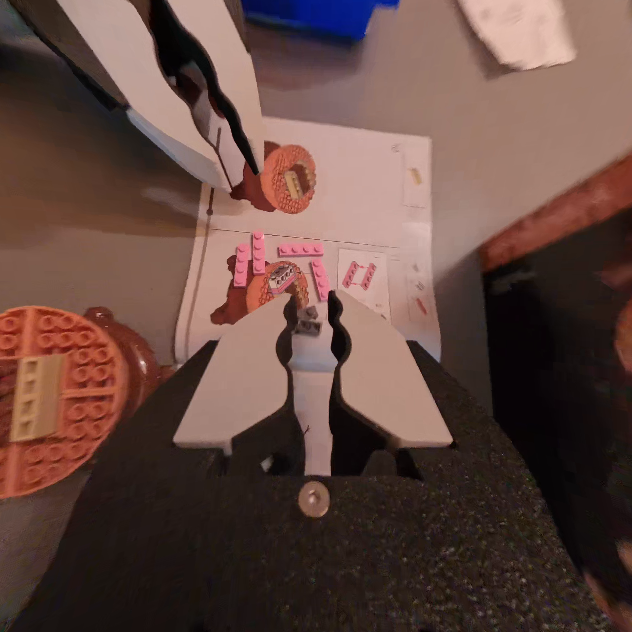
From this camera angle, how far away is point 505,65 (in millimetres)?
242

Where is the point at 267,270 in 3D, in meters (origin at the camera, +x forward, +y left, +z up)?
(0.189, 0.034, 0.032)

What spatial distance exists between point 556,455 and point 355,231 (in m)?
0.181

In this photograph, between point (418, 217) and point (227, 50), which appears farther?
point (418, 217)

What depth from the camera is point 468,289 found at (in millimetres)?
204

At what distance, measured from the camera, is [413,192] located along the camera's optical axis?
0.213 meters

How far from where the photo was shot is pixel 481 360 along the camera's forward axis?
0.196 metres

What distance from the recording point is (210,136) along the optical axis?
0.203 meters

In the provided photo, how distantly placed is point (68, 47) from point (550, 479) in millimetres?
306

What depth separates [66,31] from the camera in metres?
0.107

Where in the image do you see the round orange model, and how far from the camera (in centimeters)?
(51, 393), 11.3 centimeters

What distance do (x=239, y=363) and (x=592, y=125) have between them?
367 mm

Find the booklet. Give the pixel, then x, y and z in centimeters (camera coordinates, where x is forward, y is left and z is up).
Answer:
[358,178], at (21.0, -3.4, 10.9)

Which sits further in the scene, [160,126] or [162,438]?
[160,126]

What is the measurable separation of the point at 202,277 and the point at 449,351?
18.5 centimetres

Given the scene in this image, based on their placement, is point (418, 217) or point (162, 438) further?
point (418, 217)

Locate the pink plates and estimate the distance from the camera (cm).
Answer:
(301, 250), 19.2 cm

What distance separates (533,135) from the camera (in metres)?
0.233

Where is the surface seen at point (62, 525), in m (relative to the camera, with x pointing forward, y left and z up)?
(0.156, 0.149, -0.123)

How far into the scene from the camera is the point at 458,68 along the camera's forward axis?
23.6cm
